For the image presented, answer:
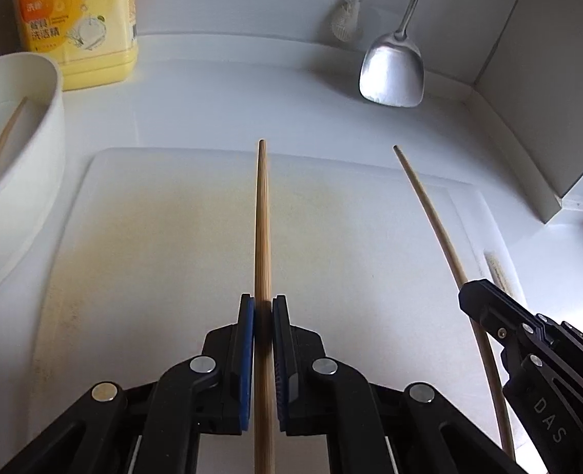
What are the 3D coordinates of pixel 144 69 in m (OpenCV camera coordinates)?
(-0.181, -0.212, 0.326)

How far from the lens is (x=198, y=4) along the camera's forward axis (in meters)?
0.303

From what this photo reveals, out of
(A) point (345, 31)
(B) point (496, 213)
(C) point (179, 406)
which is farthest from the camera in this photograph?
(A) point (345, 31)

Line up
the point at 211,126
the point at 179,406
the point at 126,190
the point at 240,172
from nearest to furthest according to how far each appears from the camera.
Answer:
the point at 179,406
the point at 126,190
the point at 240,172
the point at 211,126

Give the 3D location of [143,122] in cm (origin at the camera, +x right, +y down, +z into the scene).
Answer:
(-14.3, -11.1, 26.9)

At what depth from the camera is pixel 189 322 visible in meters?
0.172

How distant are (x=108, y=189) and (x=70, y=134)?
10.7 cm

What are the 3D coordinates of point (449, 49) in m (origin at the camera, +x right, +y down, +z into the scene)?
(0.261, -0.295, 0.394)

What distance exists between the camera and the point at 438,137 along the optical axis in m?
0.370

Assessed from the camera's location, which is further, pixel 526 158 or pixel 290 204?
pixel 526 158

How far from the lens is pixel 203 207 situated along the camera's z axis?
21.8 cm

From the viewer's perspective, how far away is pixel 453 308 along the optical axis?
21.8 cm

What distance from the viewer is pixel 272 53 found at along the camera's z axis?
14.58 inches

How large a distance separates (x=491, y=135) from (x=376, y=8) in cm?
27.4

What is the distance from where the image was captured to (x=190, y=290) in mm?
183

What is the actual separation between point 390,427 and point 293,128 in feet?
0.943

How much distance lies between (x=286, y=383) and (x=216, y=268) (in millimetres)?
131

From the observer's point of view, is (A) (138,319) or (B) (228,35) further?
(B) (228,35)

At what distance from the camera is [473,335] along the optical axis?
208mm

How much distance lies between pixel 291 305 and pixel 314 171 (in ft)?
0.395

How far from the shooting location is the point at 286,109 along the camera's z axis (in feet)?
1.062

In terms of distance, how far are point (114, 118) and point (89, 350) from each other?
9.07 inches

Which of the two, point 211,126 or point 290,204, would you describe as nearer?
point 290,204
